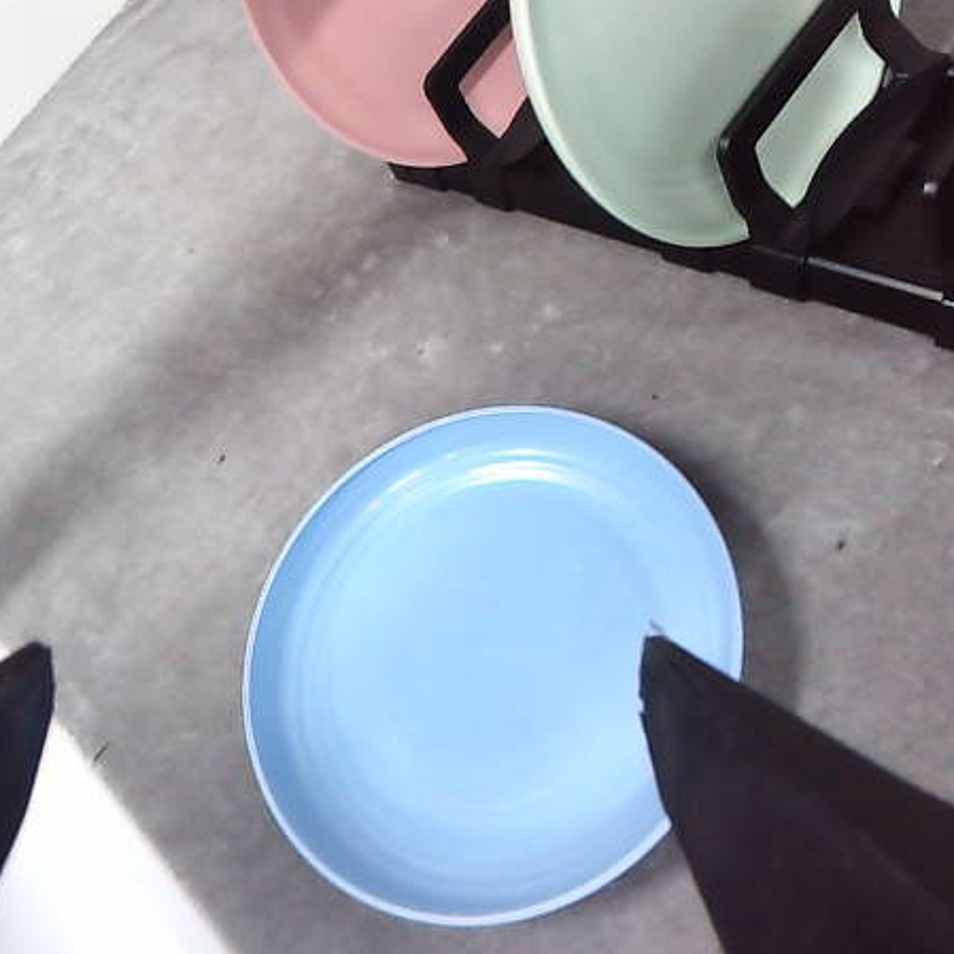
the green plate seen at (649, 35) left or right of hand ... Right.
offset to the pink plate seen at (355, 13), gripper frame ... 0.2in right, 3.9in up and 17.0in forward.
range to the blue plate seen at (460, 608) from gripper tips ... 10.6in.
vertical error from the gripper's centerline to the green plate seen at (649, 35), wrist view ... 3.3in up.
